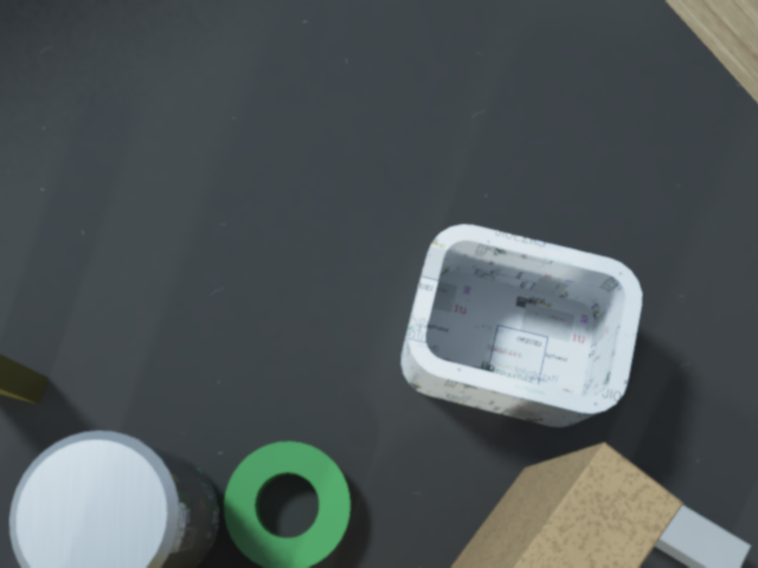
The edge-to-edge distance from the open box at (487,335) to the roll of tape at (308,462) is 5.8 centimeters.
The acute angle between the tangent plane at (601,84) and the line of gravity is 90 deg.
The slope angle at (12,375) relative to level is 90 deg.
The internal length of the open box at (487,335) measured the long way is 8.8 centimeters.
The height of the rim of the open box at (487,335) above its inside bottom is 5.7 centimeters.
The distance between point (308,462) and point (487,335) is 11.6 centimeters.
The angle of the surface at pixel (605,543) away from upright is 90 deg.
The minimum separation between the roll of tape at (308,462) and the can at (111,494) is 0.5 centimeters.
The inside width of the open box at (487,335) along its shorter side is 6.0 centimeters.
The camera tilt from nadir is 15 deg.
